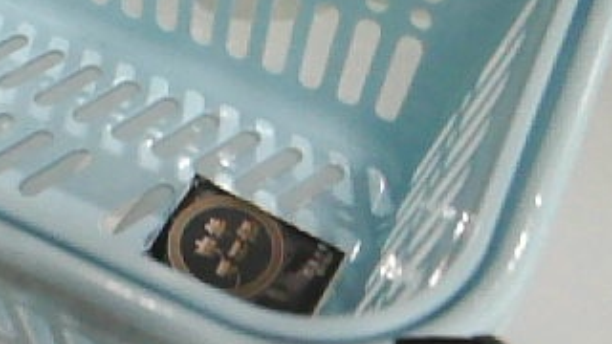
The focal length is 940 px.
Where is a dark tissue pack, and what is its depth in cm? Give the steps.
Position in the image: (243, 253)
Edges: (172, 214), (324, 294)
Size in pixels = √((324 - 172)² + (294 - 214)²) = 172 px
Actual size ≈ 7.1 cm
Depth = focal length × actual size / size in pixels = 940 × 7.1 / 172 = 38.8 cm
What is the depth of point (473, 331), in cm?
20.9
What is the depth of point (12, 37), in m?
0.484
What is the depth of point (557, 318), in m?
0.413
